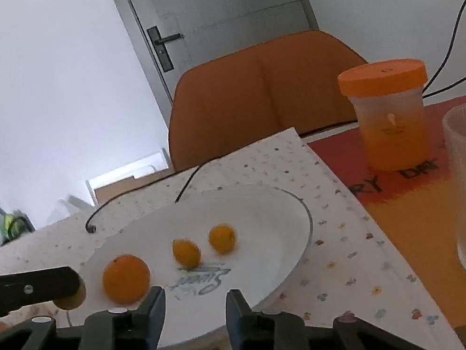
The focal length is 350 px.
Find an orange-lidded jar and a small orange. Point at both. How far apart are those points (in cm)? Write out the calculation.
Orange-lidded jar: at (384, 92), depth ≈ 28.1 cm
Small orange: at (127, 275), depth ≈ 27.8 cm
Offset across the image ≈ 28.2 cm
Depth offset = 28.1 - 27.8 = 0.3 cm
Straight-line distance = sqrt(offset across the image^2 + depth offset^2) = sqrt(28.2^2 + 0.3^2) = 28.2 cm
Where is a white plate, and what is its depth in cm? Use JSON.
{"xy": [271, 222], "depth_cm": 28.8}
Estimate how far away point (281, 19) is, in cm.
144.0
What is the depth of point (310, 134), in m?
0.53
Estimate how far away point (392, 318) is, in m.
0.17
